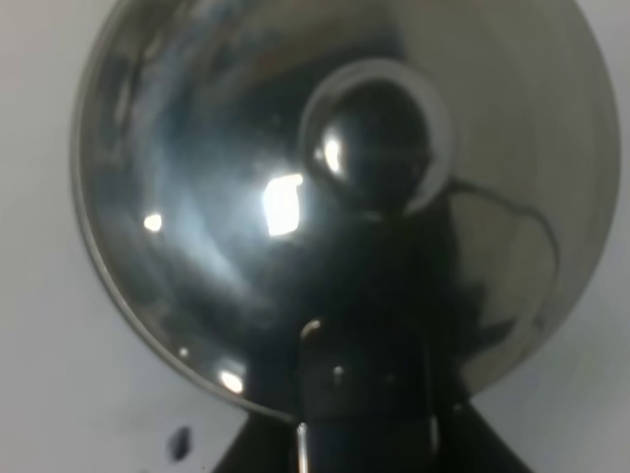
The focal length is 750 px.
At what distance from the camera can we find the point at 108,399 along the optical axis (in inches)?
9.82

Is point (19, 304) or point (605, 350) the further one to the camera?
point (605, 350)

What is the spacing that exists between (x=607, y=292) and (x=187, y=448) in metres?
0.188

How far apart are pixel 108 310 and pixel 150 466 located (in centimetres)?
5.7

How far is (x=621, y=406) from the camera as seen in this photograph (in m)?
0.341

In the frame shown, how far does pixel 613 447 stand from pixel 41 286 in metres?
0.257

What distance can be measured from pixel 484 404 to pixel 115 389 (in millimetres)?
149

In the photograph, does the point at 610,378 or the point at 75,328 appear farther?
the point at 610,378

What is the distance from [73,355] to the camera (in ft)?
0.797

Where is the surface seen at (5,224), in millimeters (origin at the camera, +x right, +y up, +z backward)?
(-92, 4, -229)

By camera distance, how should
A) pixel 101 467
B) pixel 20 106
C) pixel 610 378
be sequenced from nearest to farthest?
pixel 20 106, pixel 101 467, pixel 610 378

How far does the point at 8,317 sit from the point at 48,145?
5.4 cm

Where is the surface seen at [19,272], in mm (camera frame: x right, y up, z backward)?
(-90, -11, -233)

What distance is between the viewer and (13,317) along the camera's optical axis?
0.234 m

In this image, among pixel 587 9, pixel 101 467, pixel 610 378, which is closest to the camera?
pixel 101 467

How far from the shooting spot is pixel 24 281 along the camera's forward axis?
234mm

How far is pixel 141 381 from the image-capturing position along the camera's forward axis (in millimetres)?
253

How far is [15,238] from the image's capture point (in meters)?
0.231

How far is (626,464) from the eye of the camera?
349mm

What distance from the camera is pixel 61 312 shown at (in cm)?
23.9

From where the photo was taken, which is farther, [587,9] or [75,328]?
[587,9]

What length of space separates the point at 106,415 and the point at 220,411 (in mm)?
38

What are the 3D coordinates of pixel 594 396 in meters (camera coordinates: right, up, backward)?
(0.123, -0.070, -0.334)
